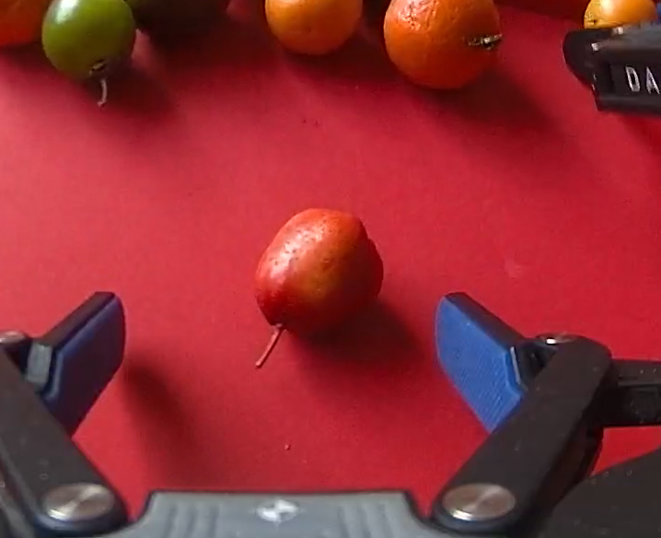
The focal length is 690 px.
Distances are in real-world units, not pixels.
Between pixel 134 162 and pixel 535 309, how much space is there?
12.8 cm

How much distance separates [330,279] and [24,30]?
0.135 m

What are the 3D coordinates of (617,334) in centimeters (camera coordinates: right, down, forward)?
(8.7, 2.3, 19.6)

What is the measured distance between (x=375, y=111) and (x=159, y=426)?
0.404 feet

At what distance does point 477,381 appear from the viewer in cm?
12.4

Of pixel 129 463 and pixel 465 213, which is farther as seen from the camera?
pixel 465 213

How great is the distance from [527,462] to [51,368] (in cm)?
7.1

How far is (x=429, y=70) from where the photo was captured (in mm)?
213

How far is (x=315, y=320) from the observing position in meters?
0.165

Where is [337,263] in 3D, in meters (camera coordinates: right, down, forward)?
(0.002, -0.001, 0.160)

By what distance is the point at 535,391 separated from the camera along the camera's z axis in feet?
0.297

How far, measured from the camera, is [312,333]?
0.171 meters

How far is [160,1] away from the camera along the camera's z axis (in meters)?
0.206

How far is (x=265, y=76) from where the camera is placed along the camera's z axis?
0.735 feet

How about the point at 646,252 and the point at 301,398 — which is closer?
the point at 301,398

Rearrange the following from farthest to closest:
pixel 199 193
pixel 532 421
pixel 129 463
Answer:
pixel 199 193, pixel 129 463, pixel 532 421

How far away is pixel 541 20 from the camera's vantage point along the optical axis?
0.256 meters

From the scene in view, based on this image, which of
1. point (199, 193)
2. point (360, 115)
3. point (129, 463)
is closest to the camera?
point (129, 463)

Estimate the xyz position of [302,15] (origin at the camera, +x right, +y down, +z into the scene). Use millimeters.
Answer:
(-9, -82, 212)

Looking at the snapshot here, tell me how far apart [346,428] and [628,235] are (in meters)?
0.115

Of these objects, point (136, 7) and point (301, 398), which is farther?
point (136, 7)

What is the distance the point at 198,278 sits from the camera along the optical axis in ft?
0.613

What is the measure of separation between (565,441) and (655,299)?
0.147 m
